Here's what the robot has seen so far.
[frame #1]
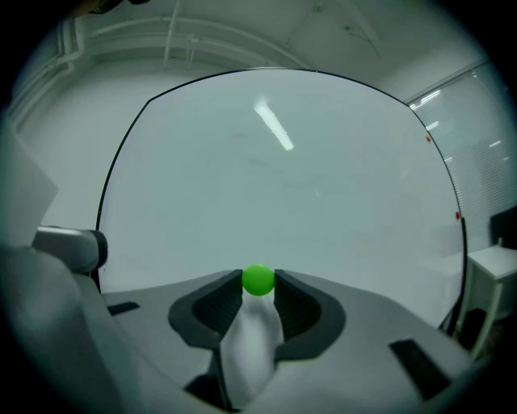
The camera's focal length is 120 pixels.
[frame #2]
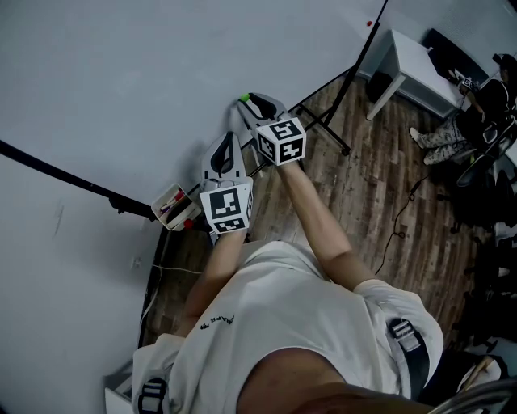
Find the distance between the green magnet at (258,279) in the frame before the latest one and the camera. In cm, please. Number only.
9.8
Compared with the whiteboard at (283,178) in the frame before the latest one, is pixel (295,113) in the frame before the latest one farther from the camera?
Yes
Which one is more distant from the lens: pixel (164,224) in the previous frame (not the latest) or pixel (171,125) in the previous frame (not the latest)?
pixel (171,125) in the previous frame (not the latest)
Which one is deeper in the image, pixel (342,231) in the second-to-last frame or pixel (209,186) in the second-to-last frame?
pixel (209,186) in the second-to-last frame
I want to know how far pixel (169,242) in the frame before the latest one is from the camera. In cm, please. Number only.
14.6
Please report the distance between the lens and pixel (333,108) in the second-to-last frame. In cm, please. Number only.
19.7
